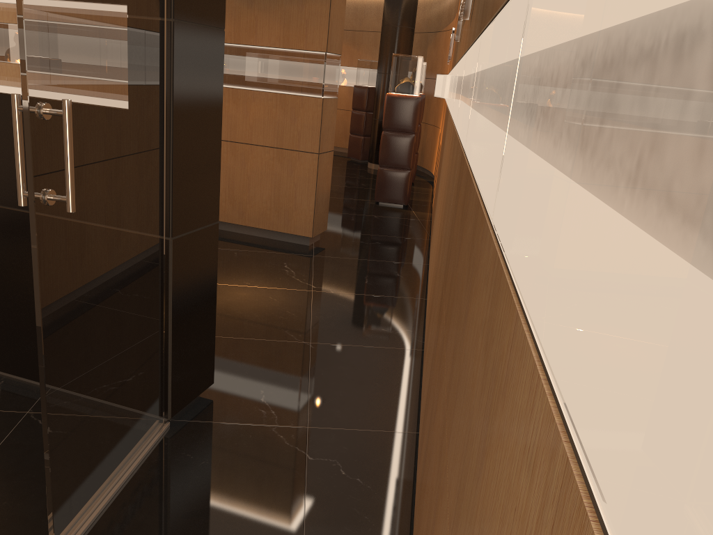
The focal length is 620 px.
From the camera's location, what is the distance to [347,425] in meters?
3.10

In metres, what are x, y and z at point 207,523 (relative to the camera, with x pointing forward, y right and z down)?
(2.35, -0.57, 0.97)

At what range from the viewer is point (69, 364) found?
2.02 meters

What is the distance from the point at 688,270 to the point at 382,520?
7.88 ft

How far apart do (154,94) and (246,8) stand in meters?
3.81

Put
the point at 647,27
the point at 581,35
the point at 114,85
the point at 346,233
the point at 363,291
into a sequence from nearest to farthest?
the point at 647,27
the point at 581,35
the point at 114,85
the point at 363,291
the point at 346,233

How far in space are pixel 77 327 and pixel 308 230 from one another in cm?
415

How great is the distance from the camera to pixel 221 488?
2549mm

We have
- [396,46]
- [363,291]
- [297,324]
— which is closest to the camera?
[297,324]

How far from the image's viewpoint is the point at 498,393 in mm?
731

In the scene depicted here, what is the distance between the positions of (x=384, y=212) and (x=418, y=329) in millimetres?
3952

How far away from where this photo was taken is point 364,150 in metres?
12.6

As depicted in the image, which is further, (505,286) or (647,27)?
(505,286)

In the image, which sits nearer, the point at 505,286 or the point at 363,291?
the point at 505,286

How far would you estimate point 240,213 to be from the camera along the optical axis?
249 inches

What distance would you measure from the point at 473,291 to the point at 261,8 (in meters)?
5.26

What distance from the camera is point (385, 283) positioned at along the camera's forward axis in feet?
17.5

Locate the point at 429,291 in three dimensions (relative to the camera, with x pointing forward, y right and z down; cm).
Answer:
(422, 50, 16)

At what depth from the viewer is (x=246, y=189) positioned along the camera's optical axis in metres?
6.23

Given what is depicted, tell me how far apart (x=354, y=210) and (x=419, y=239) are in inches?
56.8

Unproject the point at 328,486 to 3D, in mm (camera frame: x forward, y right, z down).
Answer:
(2628, -120, 932)

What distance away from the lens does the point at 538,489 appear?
0.48m

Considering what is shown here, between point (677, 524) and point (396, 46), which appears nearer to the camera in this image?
point (677, 524)
